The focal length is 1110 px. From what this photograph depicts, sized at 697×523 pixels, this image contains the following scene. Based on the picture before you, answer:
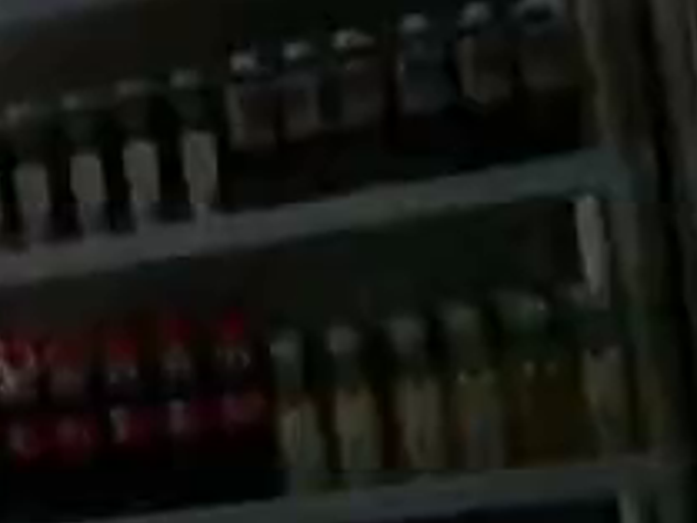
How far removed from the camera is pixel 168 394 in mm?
1387

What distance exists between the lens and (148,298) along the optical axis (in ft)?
5.511

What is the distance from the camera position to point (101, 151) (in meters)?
1.425

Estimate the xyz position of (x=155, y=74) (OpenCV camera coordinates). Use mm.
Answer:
(-292, -279, 1666)

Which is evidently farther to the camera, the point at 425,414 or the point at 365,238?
the point at 365,238

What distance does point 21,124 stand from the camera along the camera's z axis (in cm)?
143.7

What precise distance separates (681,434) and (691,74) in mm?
402

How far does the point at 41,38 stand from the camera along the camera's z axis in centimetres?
151.8

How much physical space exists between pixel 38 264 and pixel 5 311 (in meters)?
0.302

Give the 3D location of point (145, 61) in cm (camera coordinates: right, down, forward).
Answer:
(-30.3, -29.6, 164.3)

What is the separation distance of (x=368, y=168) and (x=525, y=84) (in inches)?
8.12

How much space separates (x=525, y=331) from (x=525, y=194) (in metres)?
0.162

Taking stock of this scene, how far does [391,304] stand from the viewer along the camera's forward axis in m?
1.709

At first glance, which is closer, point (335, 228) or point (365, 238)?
point (335, 228)

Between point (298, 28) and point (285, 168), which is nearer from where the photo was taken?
point (285, 168)

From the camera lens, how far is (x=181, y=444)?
1387mm

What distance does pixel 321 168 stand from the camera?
1435 mm

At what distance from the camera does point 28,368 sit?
1419 mm

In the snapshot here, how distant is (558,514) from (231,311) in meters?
0.520

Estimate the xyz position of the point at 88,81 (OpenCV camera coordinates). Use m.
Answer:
(-0.396, -0.276, 1.673)

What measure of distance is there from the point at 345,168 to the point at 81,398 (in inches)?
17.43
